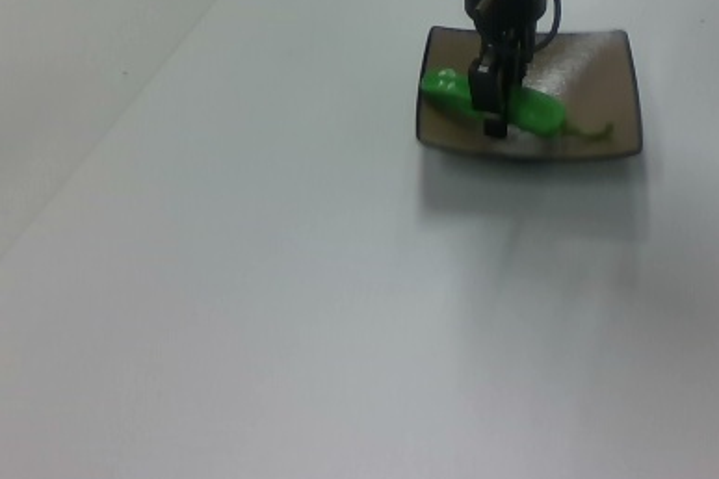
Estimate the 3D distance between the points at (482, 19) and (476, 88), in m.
0.062
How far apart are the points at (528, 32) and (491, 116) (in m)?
0.086
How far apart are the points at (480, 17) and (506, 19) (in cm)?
2.4
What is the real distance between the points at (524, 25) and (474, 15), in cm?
4.5
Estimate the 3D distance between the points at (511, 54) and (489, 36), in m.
0.035
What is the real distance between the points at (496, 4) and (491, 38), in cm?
3.5
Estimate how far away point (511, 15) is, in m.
0.997
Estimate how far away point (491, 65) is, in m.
1.009
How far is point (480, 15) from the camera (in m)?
1.009
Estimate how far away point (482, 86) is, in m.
1.021
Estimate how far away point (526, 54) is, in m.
1.071
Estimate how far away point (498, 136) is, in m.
1.077
